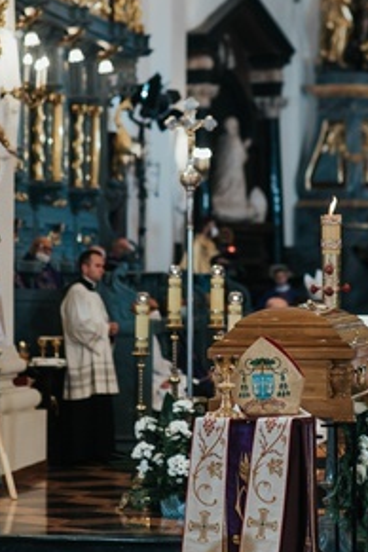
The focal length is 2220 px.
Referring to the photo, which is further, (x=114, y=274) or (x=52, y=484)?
(x=114, y=274)

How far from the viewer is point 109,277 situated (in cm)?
1941

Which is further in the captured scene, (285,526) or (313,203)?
(313,203)

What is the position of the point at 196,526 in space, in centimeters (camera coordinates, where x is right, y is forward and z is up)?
(5, 916, -102)

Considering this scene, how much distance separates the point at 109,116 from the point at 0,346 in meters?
6.54

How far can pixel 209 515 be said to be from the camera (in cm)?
912

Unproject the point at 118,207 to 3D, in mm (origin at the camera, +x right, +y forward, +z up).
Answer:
(-674, 22915, 703)

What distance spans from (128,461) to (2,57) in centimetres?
332

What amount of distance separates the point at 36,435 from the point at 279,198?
40.0 ft

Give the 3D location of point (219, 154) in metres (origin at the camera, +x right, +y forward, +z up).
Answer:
(0.45, 28.77, 1.57)

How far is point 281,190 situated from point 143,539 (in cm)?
1713

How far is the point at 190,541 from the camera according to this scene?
9.15m

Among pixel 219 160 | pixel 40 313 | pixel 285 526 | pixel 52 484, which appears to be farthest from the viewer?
pixel 219 160

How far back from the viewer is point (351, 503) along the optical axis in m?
10.2

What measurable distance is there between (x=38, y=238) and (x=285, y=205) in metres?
10.6

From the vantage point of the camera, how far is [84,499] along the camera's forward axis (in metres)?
14.8

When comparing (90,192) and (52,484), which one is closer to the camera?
(52,484)

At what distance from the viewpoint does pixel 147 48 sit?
24107mm

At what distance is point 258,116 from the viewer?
2954 cm

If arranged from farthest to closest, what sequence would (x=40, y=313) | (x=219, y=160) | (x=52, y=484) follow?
(x=219, y=160) → (x=40, y=313) → (x=52, y=484)

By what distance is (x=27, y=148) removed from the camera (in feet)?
63.9

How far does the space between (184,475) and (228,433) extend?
4.35 m

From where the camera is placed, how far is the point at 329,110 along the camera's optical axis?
30.3 meters
